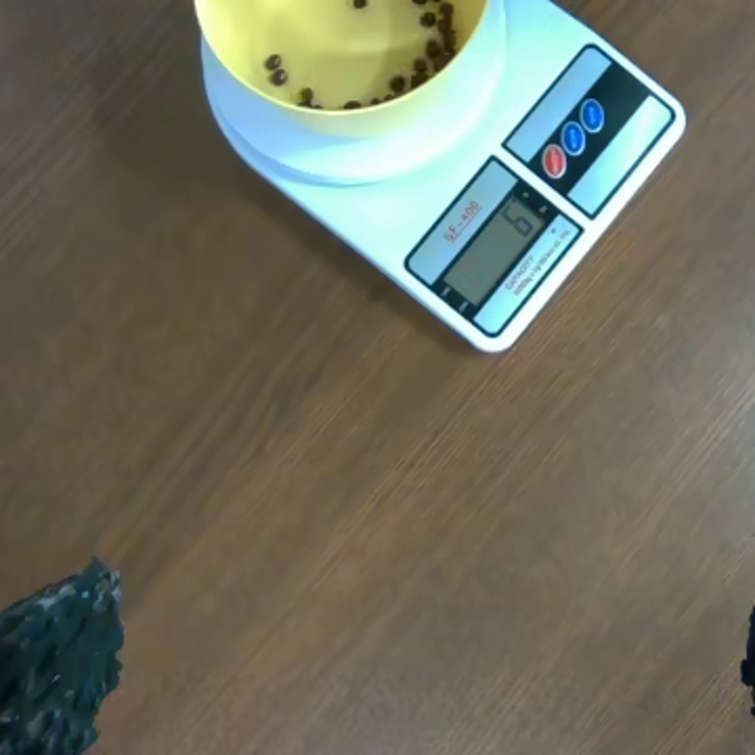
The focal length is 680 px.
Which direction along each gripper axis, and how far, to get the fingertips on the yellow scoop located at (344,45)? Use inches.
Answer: The TCP reaches the yellow scoop located at (344,45) after a tool-frame translation of 1.8 inches to the left, 2.9 inches up and 10.7 inches forward.
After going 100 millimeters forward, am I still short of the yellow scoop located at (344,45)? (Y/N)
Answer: Y
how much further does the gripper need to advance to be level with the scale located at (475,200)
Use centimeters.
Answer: Still 25.0 centimeters.
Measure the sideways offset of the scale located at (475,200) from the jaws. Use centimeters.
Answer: 1.4 centimeters to the right to line up with the scale located at (475,200).
